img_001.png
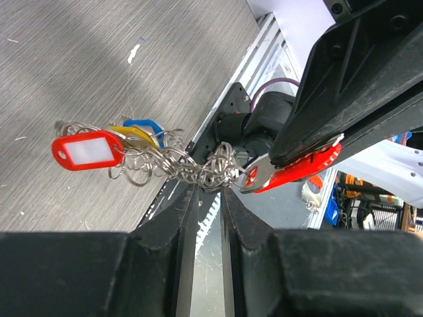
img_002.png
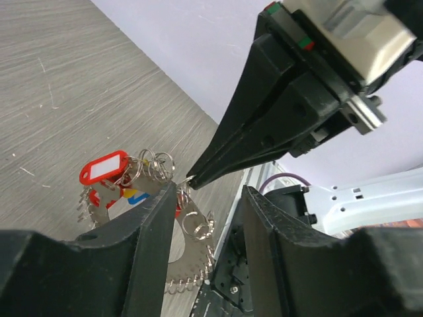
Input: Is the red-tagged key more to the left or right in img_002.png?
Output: left
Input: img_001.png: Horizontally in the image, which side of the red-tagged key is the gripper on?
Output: right
